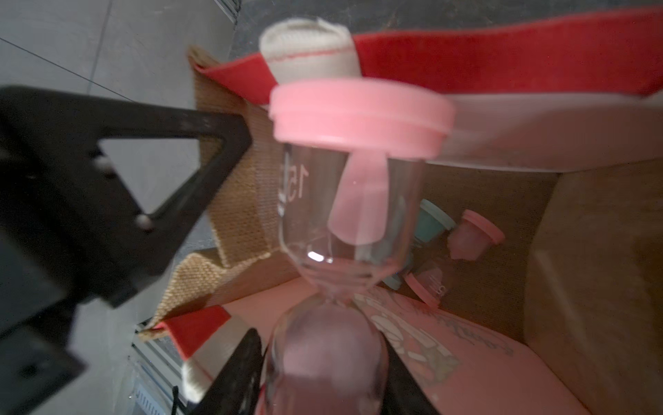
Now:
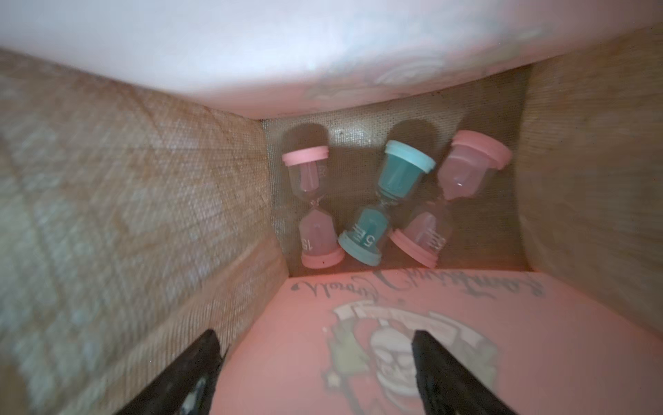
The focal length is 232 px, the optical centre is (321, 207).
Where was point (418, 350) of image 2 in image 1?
on the gripper
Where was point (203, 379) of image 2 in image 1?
on the gripper
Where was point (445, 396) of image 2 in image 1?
on the gripper
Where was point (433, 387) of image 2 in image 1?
on the gripper
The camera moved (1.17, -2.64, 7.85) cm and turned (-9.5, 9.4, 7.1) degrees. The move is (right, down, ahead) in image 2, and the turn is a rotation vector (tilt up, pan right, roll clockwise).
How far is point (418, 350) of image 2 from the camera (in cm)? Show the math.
Match in image 1: it moves with the camera, so can't triangulate
Depth by eye ≈ 9.0 cm
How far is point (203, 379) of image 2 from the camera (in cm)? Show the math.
Match in image 1: it moves with the camera, so can't triangulate
Depth by eye ≈ 8.3 cm
